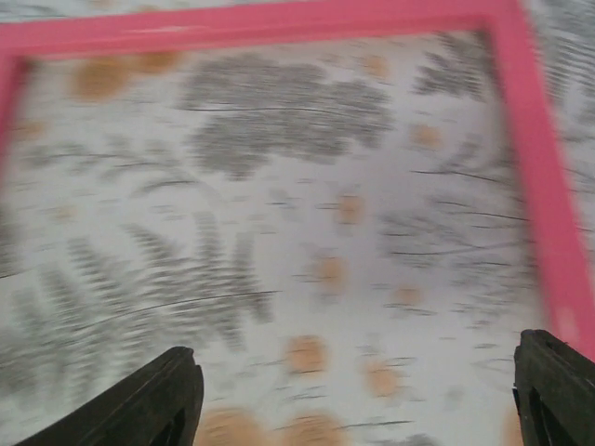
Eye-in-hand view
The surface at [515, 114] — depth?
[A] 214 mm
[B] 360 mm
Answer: A
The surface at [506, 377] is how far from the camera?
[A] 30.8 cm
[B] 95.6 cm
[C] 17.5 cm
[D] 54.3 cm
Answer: C
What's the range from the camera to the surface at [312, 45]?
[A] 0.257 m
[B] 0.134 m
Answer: A
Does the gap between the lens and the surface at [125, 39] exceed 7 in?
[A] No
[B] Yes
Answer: B
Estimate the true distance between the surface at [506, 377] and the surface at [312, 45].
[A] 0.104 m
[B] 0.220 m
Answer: B
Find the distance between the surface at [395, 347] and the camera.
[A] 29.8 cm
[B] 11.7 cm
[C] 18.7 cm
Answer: C
